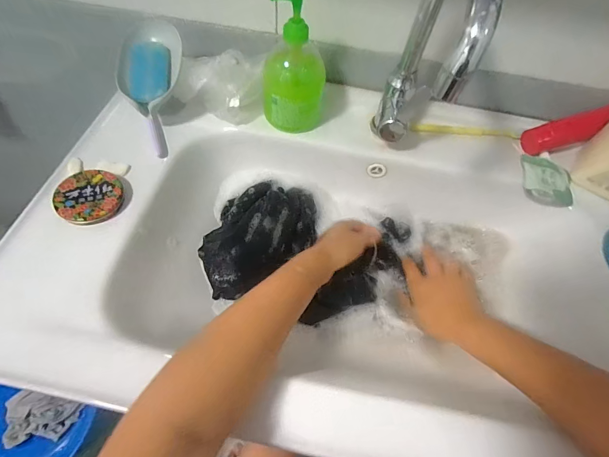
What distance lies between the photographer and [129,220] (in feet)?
1.31

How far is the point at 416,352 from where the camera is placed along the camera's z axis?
1.438 ft

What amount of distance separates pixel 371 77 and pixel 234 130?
220 millimetres

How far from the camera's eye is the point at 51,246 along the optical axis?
0.37 m

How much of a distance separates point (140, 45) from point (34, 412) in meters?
0.72

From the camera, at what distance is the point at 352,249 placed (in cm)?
40.9

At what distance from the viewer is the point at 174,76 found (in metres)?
0.44

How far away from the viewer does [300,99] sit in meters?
0.43

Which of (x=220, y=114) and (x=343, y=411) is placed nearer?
(x=343, y=411)

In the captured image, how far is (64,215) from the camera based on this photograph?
14.69 inches

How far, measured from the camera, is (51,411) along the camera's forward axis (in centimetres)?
68.3

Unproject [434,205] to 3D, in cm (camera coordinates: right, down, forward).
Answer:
(20.3, -3.6, 52.5)

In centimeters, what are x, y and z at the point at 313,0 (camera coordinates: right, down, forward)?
(1.2, -30.4, 44.8)

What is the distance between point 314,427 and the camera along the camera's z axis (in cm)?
29.1

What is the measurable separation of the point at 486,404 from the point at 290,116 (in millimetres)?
400

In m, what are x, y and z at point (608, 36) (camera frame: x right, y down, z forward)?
(0.363, -0.229, 0.402)

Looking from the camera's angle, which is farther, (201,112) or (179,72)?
(201,112)

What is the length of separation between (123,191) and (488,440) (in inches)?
17.81

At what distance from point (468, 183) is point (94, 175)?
0.50m

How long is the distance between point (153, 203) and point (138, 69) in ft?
0.58

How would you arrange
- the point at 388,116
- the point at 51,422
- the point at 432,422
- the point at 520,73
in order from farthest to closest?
the point at 51,422 → the point at 520,73 → the point at 388,116 → the point at 432,422

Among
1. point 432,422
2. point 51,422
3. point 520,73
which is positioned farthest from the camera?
point 51,422

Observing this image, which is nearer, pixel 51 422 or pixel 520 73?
pixel 520 73
